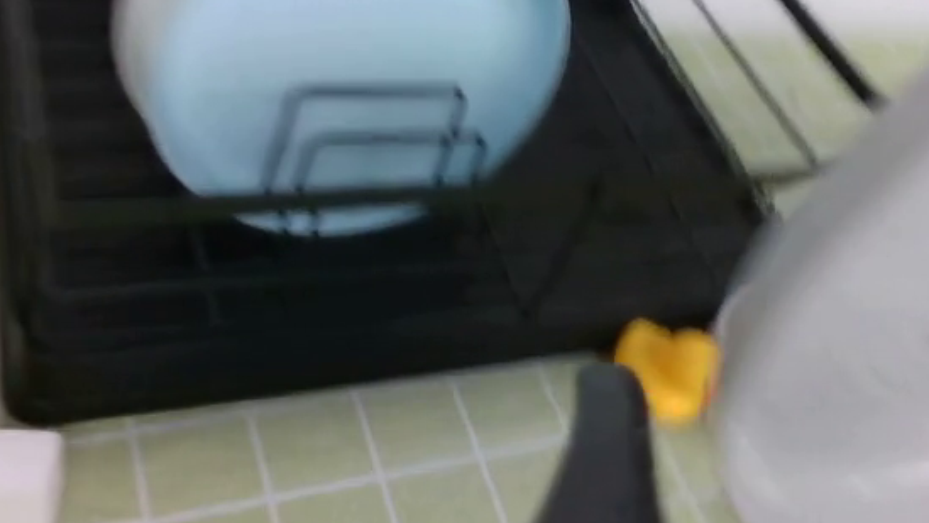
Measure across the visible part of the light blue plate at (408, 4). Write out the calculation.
Physical size ~ 19.0 cm
Edges: (161, 46), (566, 26)
Apparent size = sqrt((566 - 161)**2 + (46 - 26)**2) = 405 px
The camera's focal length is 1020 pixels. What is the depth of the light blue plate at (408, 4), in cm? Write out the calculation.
Depth = focal length * physical size / apparent size = 1020 * 19.0 / 405 = 47.9 cm
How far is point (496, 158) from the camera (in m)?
0.53
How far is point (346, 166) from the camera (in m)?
0.49
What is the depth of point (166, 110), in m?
0.43
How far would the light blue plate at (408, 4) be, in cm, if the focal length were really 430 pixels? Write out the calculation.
Depth = focal length * physical size / apparent size = 430 * 19.0 / 405 = 20.2 cm
